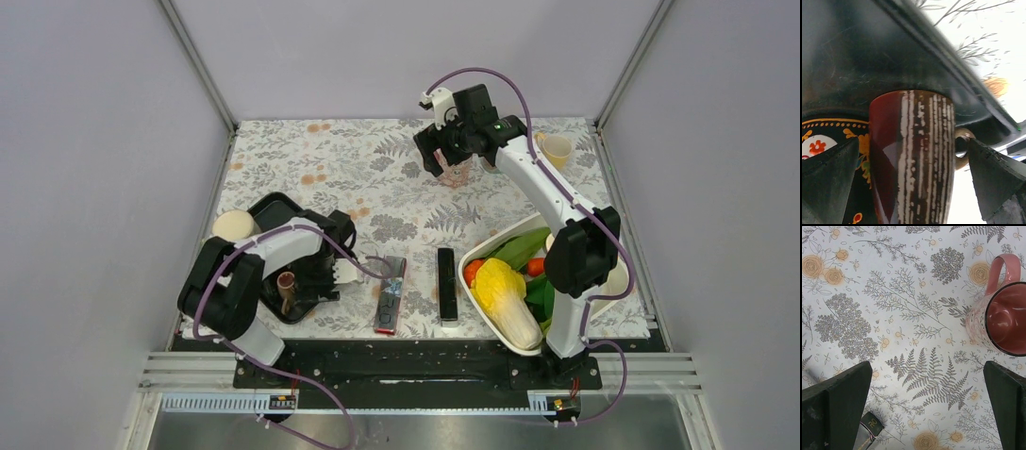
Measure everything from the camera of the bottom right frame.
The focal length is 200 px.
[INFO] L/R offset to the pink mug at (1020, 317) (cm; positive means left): -14.4
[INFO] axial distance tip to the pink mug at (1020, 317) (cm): 14.7
